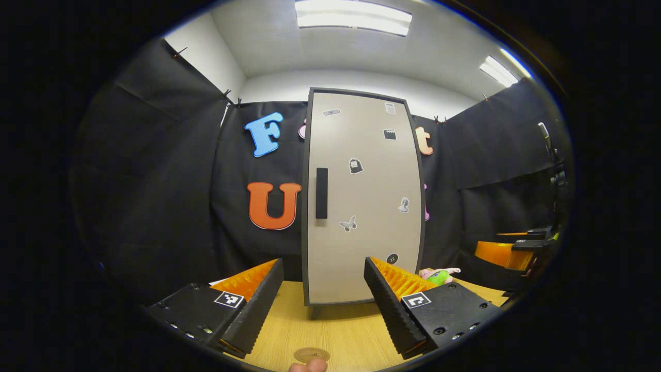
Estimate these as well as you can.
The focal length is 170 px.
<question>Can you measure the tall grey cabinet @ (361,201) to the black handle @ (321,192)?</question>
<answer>11.6 centimeters</answer>
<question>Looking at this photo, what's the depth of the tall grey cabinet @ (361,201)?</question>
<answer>45.5 centimeters</answer>
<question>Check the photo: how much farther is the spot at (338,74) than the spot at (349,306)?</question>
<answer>87.6 centimeters</answer>
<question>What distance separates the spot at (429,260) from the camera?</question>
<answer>79.6 centimeters</answer>
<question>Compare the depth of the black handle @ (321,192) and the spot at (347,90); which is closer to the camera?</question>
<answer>The black handle @ (321,192)</answer>
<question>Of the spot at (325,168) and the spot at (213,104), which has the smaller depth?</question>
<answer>The spot at (325,168)</answer>
